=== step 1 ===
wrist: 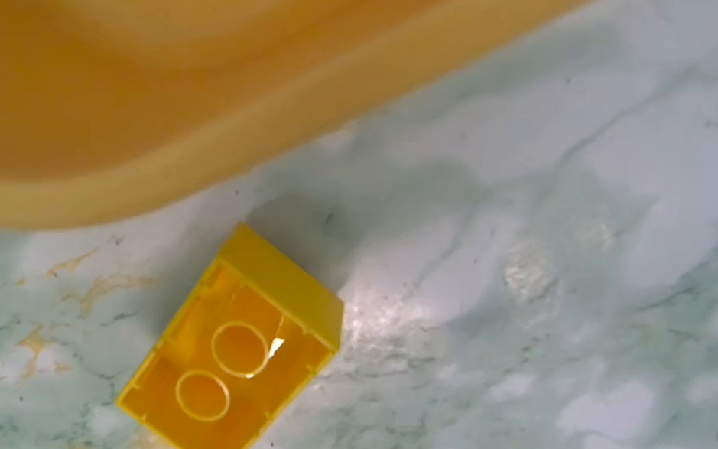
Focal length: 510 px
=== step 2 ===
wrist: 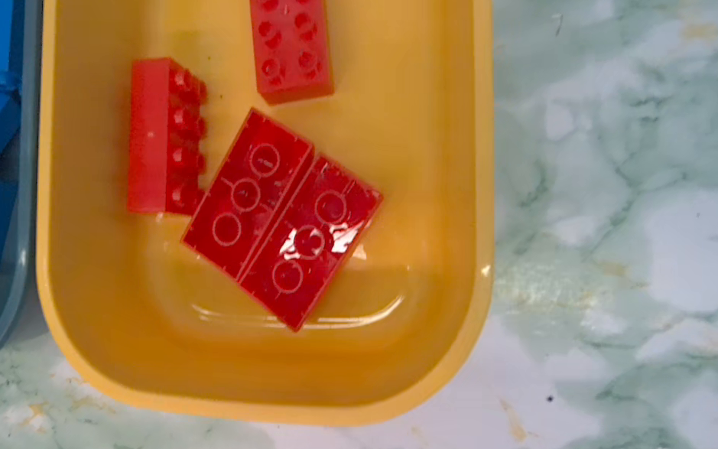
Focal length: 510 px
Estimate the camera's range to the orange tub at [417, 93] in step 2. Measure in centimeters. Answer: 23.2 centimeters
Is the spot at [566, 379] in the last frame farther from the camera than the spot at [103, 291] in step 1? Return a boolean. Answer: True
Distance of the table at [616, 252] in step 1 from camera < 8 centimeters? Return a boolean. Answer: False
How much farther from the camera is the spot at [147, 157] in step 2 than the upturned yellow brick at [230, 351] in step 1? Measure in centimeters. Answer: 9.9 centimeters
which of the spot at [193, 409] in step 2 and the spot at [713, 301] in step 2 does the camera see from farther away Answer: The spot at [713, 301] in step 2
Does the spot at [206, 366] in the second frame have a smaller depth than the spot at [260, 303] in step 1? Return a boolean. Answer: False
